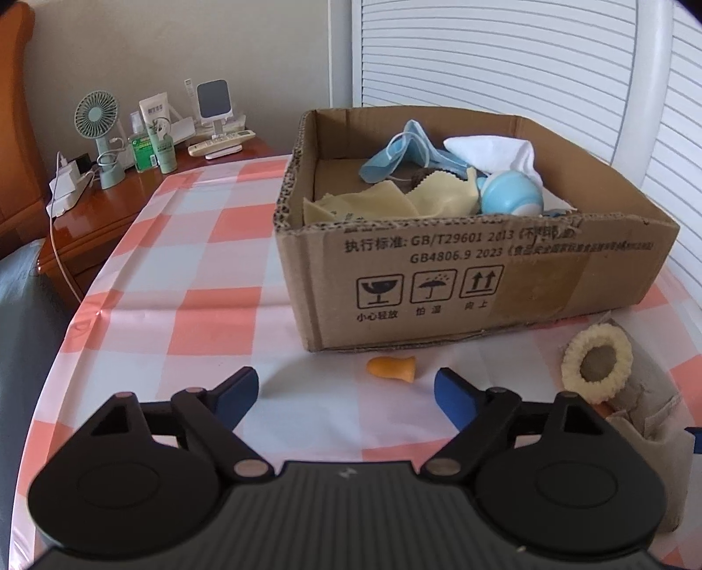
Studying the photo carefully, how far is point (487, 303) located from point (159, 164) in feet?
1.986

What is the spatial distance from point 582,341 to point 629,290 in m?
0.070

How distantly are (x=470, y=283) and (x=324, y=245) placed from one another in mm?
69

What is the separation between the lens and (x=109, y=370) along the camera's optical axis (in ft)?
0.521

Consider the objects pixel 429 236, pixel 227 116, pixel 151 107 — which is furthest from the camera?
pixel 227 116

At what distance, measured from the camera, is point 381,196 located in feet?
0.752

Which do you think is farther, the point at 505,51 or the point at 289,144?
the point at 289,144

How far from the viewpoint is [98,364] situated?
161 millimetres

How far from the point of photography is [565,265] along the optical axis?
13.9 cm

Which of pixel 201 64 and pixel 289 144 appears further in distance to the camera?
pixel 289 144

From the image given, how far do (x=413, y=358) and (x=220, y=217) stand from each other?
21.4cm

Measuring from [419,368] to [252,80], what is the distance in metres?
0.866

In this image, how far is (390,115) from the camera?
1.002ft

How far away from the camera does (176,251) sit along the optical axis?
242mm

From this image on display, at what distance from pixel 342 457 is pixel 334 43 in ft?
3.179

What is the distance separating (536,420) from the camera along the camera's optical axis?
74 mm

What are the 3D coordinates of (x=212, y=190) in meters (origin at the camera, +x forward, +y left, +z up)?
(0.320, 0.145, 0.111)

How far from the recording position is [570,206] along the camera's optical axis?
232 mm

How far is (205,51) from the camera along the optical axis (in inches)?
23.42

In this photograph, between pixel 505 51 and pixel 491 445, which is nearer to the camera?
pixel 491 445

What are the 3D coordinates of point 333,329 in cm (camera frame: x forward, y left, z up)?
(15.6, 0.6, -1.7)

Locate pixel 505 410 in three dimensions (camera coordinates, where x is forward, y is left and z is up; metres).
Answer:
(0.078, -0.043, -0.032)

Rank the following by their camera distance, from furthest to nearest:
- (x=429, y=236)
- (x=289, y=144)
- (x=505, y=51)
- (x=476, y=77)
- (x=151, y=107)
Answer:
(x=289, y=144)
(x=476, y=77)
(x=151, y=107)
(x=505, y=51)
(x=429, y=236)
